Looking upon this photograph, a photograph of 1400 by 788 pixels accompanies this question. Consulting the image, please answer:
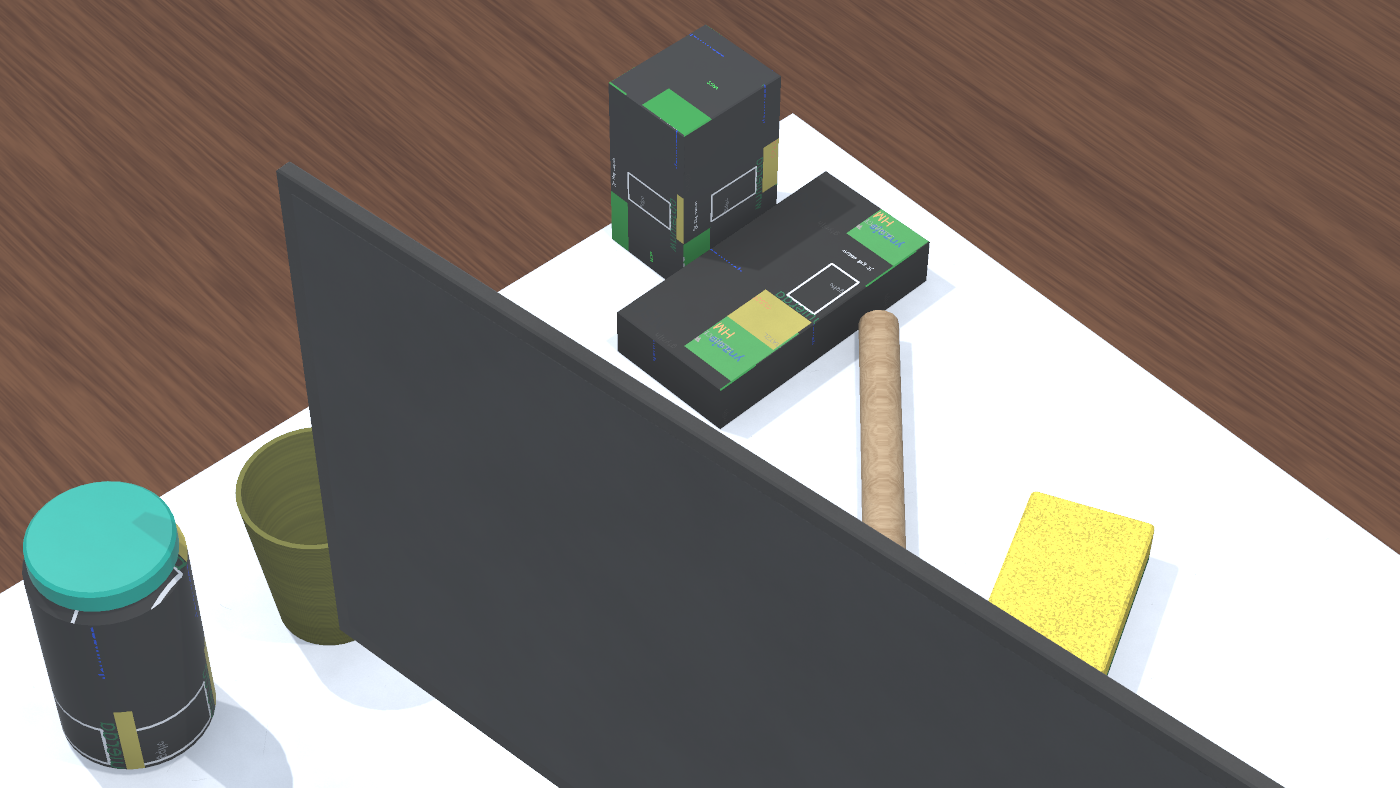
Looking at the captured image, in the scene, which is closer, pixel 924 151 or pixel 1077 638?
pixel 1077 638

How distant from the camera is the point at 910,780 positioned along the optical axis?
116.7 centimetres

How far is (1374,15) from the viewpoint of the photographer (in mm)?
3135

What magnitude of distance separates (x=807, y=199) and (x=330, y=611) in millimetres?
429

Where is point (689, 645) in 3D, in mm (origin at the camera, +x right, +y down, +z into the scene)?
(-5, 108, 1226)

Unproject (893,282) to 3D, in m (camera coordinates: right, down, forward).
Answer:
(0.120, -0.069, 1.768)

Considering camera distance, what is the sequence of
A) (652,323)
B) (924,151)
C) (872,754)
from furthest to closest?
(924,151), (652,323), (872,754)

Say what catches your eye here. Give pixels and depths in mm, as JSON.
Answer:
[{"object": "jar", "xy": [119, 624], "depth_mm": 1445}]

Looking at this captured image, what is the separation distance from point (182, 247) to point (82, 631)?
1.47m

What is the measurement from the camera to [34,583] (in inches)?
57.00

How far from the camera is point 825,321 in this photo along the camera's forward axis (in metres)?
1.73

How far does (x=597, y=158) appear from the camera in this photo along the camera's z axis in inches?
116.88

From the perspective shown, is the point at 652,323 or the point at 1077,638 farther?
the point at 652,323

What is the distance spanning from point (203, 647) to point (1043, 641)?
612 mm

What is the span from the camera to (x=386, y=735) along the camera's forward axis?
1.56m

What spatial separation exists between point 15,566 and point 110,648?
46.41 inches

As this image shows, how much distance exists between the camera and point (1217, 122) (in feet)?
9.89

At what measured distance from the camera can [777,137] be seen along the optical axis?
1.77 meters
